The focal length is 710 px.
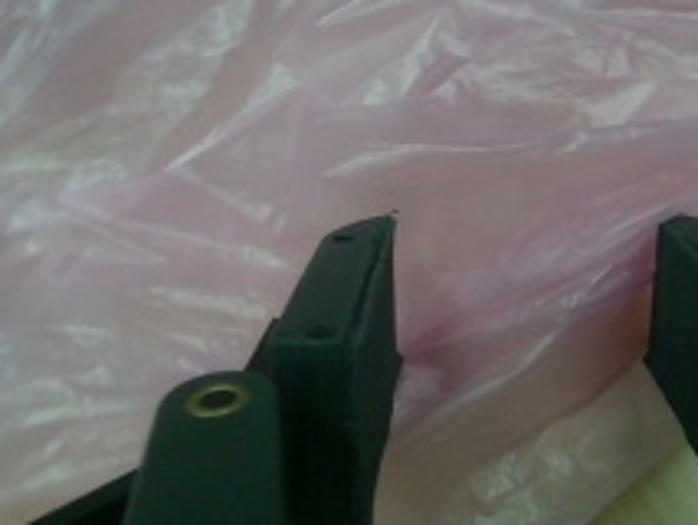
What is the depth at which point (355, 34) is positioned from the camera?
157 millimetres

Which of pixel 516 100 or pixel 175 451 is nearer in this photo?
pixel 175 451

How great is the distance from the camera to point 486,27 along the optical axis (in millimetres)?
149

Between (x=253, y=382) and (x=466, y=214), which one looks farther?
(x=466, y=214)

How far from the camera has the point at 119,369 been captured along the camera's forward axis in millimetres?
129

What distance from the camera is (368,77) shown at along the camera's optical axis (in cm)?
15.0

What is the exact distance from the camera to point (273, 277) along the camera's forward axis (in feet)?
0.434

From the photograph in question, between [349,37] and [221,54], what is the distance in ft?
0.097

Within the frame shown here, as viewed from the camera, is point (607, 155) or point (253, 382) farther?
point (607, 155)

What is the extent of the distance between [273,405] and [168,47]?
0.398ft

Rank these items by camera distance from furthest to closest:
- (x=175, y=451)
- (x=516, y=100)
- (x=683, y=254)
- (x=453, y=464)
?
(x=516, y=100) > (x=453, y=464) > (x=683, y=254) > (x=175, y=451)

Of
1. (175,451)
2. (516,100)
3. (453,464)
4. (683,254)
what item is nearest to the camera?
(175,451)

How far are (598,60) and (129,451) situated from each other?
11.2cm

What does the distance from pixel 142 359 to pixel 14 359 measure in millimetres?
23

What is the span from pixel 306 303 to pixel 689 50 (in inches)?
4.13

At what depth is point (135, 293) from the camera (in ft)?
0.450

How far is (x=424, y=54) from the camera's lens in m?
0.149

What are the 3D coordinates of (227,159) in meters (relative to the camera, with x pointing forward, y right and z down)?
(0.147, -0.024, -0.021)

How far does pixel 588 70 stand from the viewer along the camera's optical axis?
138 mm

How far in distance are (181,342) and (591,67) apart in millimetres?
94

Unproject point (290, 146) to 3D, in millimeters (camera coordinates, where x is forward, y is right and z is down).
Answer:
(145, -11, -23)

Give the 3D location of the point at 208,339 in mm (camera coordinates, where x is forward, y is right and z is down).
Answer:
(129, -24, 13)

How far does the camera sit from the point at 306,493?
76 millimetres
